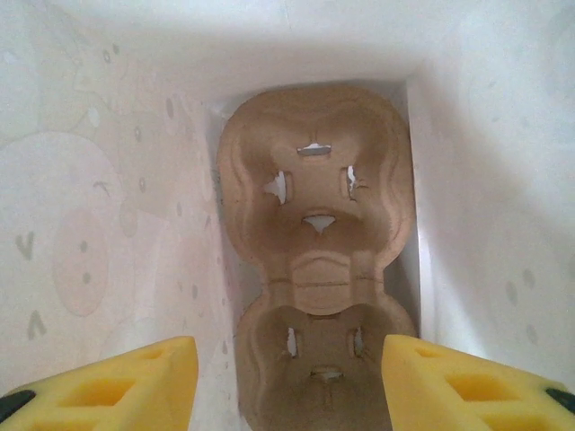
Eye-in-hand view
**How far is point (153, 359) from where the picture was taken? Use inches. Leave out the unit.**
3.0

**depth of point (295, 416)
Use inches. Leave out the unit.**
8.7

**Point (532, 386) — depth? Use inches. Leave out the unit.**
2.5

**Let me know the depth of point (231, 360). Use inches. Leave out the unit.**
8.0

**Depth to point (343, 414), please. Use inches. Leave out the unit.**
8.8

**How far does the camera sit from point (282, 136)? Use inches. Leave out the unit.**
8.1

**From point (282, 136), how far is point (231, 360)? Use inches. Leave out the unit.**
5.2

